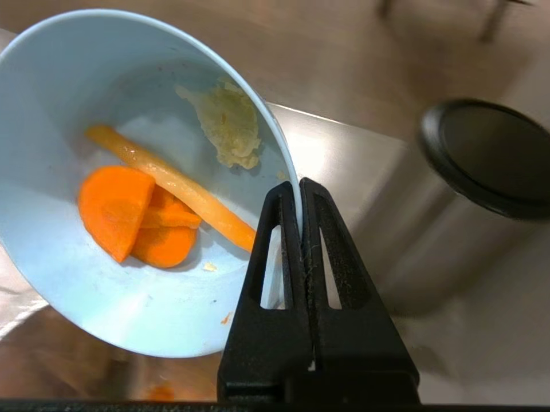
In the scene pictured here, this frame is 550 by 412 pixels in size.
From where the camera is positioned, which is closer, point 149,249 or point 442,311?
point 149,249

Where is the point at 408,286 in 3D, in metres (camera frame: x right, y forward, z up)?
(0.204, 0.568, -0.123)

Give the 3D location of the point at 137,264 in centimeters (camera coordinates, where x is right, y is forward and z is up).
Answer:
(-6.7, 17.9, -2.8)

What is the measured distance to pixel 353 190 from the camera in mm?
823

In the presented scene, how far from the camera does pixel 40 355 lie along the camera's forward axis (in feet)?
0.977

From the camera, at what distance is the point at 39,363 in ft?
0.986

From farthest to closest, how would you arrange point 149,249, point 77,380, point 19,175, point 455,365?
point 455,365 → point 77,380 → point 149,249 → point 19,175

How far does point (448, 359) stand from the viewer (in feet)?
1.991

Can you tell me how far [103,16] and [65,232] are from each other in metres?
0.095

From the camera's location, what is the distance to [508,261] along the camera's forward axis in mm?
567

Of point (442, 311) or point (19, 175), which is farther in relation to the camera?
point (442, 311)

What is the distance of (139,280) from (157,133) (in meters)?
0.070

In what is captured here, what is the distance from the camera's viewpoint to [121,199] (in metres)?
0.161

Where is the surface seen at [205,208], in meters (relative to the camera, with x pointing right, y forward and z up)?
(-0.031, 0.162, -0.001)

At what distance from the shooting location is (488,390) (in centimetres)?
53.5

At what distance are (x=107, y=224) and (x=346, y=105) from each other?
3.120ft

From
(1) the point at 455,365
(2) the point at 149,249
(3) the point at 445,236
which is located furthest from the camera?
(1) the point at 455,365

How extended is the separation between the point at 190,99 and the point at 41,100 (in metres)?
0.057

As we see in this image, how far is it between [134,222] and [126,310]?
0.040m

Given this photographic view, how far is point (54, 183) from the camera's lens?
15.8 cm

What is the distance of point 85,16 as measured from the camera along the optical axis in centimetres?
11.8

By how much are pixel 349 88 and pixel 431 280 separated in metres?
0.701

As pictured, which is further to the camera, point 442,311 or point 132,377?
point 442,311
